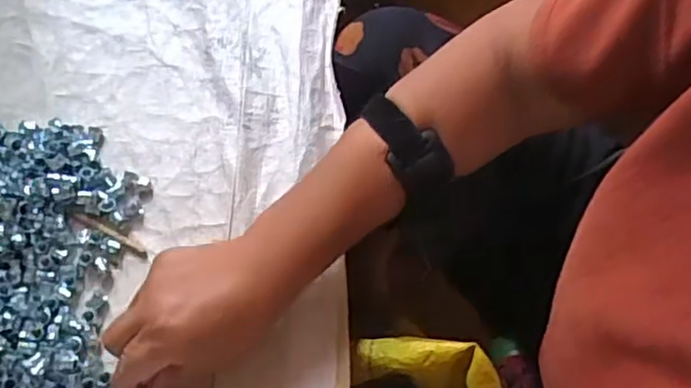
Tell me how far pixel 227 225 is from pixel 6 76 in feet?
0.791

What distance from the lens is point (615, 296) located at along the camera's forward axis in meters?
0.312

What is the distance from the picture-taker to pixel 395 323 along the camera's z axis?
90.1cm

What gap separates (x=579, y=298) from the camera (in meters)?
0.343

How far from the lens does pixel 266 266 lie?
39.0cm

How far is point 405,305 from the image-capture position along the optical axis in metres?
0.894

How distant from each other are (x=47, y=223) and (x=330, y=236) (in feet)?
0.718

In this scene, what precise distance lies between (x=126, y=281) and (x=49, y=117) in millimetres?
159

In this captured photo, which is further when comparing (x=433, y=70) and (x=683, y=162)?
(x=433, y=70)

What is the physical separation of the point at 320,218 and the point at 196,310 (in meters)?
0.092

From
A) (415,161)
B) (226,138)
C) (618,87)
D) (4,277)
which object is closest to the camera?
(618,87)

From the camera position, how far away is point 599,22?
323 millimetres

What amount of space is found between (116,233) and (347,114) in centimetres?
19.8

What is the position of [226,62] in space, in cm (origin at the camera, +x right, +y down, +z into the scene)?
(-9.7, -10.7, 52.5)

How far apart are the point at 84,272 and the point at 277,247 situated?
159 millimetres

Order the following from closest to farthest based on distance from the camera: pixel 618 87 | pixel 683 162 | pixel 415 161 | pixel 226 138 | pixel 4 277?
pixel 683 162 → pixel 618 87 → pixel 415 161 → pixel 4 277 → pixel 226 138

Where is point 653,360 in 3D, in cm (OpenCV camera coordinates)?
(13.9, 7.5, 28.8)

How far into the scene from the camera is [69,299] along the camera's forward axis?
448 millimetres

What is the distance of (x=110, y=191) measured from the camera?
481mm

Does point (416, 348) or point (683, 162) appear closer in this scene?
point (683, 162)

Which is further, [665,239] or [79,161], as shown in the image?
[79,161]

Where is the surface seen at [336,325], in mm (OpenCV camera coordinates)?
(-6, 91, 439)

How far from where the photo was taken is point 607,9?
0.319 meters
